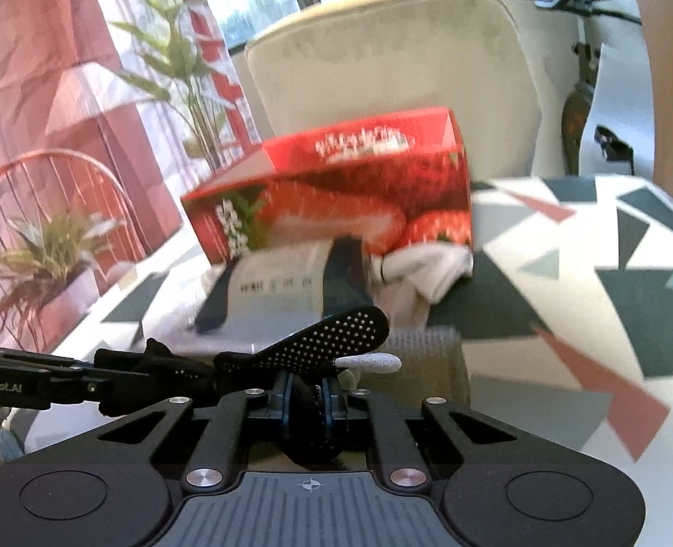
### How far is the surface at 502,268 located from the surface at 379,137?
Around 26.9 cm.

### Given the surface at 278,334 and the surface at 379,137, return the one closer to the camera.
The surface at 278,334.

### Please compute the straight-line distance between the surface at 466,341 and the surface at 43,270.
Around 62.3 cm.

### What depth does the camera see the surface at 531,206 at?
Around 41.1 cm.

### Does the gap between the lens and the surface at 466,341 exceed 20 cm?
Yes.

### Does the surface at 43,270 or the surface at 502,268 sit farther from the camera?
The surface at 43,270.

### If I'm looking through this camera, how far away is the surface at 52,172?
Around 43.5 cm.

